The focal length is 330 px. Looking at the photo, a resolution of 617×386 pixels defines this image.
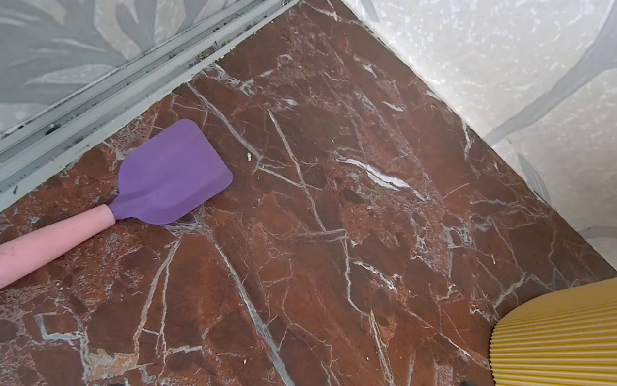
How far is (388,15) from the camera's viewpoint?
0.51m

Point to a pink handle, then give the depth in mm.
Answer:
[30,255], 211 mm

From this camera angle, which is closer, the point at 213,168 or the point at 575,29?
the point at 213,168

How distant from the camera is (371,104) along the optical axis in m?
0.44

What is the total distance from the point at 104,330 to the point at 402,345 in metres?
0.27

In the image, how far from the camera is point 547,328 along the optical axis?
1.060ft

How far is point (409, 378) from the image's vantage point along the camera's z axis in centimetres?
31.1

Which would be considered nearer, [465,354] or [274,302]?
[274,302]

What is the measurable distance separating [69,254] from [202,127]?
0.16 m

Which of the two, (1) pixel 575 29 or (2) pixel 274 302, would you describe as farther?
(1) pixel 575 29

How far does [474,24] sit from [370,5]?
149mm

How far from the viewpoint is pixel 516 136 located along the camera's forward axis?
20.16 inches

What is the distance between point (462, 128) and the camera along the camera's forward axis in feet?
1.63

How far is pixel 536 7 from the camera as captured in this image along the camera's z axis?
0.42 meters

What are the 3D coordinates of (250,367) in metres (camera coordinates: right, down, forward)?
(-0.049, 0.136, 0.259)

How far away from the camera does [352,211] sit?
36.2 cm

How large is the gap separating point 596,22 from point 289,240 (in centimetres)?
41.3

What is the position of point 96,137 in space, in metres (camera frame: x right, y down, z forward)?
(-0.189, -0.045, 0.283)
